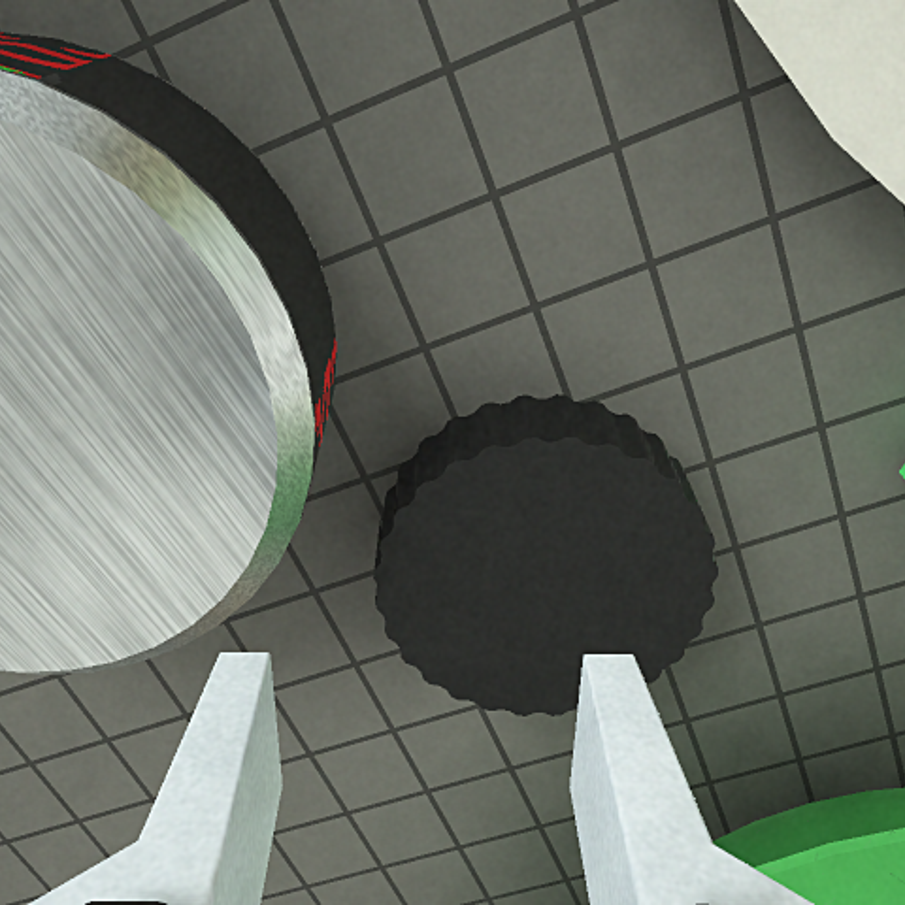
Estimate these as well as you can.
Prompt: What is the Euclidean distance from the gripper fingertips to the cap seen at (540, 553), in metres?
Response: About 0.049m

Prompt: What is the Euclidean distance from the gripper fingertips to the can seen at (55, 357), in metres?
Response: About 0.060m

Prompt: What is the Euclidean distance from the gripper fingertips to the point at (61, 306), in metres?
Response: About 0.063m

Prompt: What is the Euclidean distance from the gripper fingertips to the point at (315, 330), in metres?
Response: About 0.052m

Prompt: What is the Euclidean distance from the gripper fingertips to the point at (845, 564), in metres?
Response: About 0.096m

